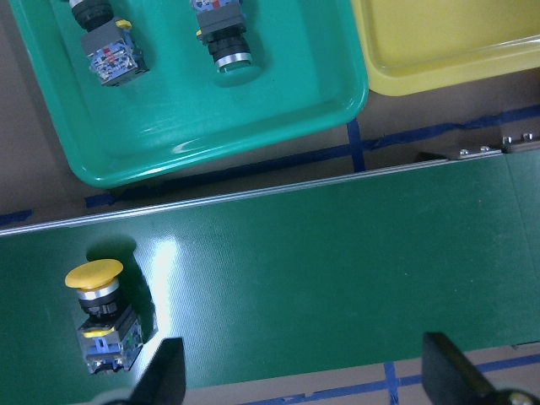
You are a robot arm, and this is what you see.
Looking at this frame, how far are the fingertips from the yellow button at (94, 274)? Answer: 181 mm
